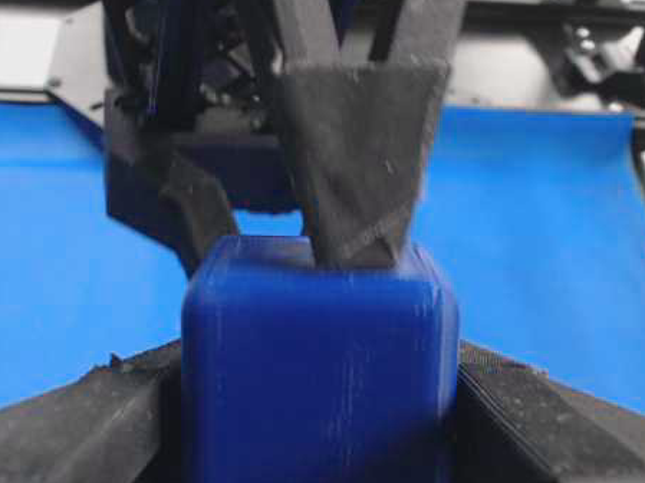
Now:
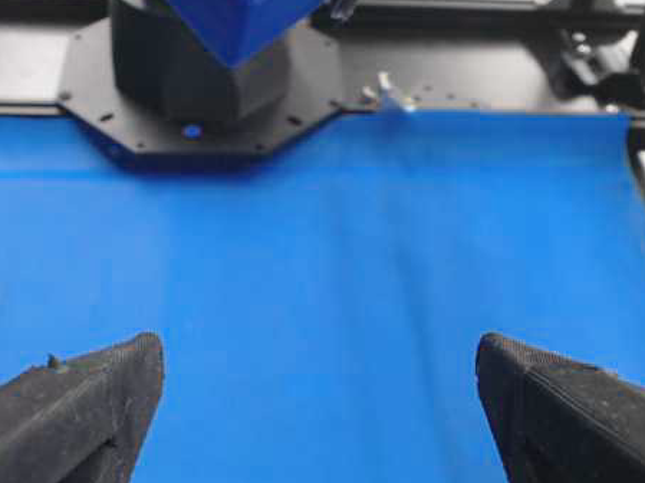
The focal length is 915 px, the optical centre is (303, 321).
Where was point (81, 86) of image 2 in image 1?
[71, 73]
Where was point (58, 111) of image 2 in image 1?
[47, 98]
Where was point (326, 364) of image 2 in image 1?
hidden
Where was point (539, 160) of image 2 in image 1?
[540, 159]
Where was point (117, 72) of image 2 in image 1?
[109, 60]
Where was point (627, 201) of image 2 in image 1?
[629, 204]
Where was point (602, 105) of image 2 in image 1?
[605, 103]
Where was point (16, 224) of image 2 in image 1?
[2, 216]
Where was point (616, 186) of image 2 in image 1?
[619, 187]
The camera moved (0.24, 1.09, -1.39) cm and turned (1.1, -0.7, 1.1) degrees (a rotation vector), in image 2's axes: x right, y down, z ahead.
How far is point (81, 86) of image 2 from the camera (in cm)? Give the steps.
In image 1: (71, 73)
Lens distortion: small
Corrected for the turn = (71, 73) rotated by (-1.1, 0.7, -1.1) degrees = (79, 97)
Shift in y = 97 - 86 = 11 px
Pixels from centre = 97 - 321 = -224 px
Depth = (focal length * move down - pixels from centre * move ahead) / shift = (915 * 1.09 - (-224) * (-1.39)) / 11 = (997.35 - 311.36) / 11 = 685.99 / 11 = 62.4 cm
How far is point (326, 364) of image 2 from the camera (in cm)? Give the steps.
In image 1: hidden, so can't triangulate
Depth ~ 50.9 cm
